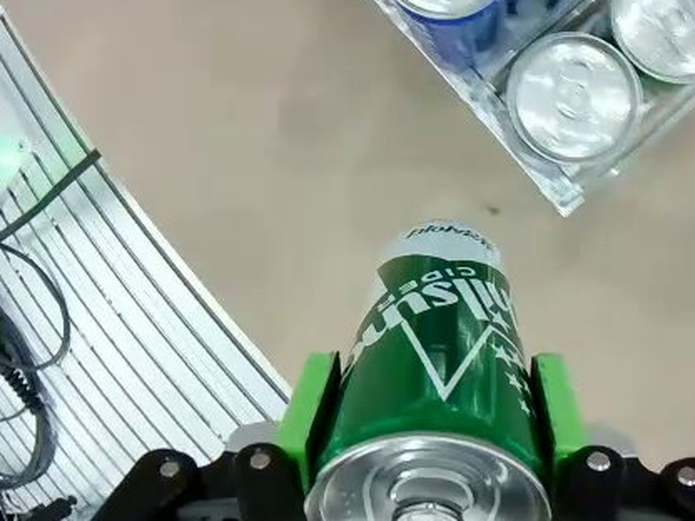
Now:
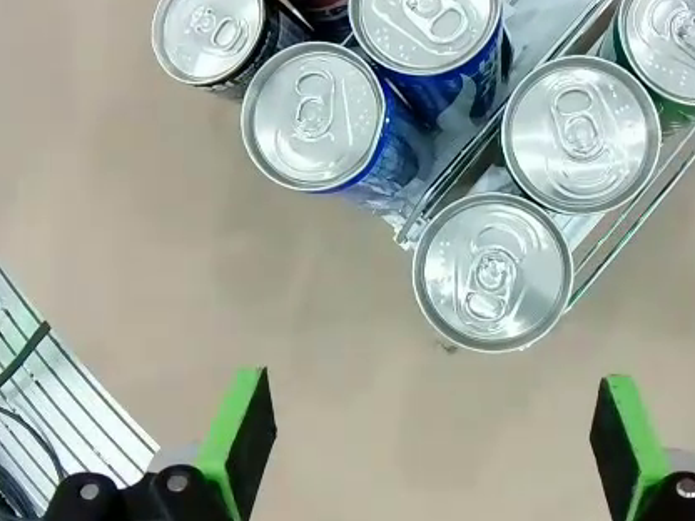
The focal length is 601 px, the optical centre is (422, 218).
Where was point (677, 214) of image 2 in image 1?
out of view
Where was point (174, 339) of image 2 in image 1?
[229, 175]
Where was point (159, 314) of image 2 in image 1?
[217, 150]
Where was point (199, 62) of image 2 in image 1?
out of view
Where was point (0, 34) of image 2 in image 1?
out of view
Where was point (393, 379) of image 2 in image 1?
hidden
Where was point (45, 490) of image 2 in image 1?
[48, 340]
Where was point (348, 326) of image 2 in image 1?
[400, 177]
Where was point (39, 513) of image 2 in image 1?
[35, 362]
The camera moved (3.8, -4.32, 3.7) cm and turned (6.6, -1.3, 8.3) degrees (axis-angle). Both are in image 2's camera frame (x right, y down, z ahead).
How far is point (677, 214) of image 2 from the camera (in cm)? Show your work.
Same point in image 1: out of view, so can't triangulate
Depth ≈ 31.7 cm
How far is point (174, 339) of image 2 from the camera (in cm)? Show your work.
Same point in image 1: (229, 175)
Lens distortion: too large to triangulate
Depth ≈ 36.1 cm
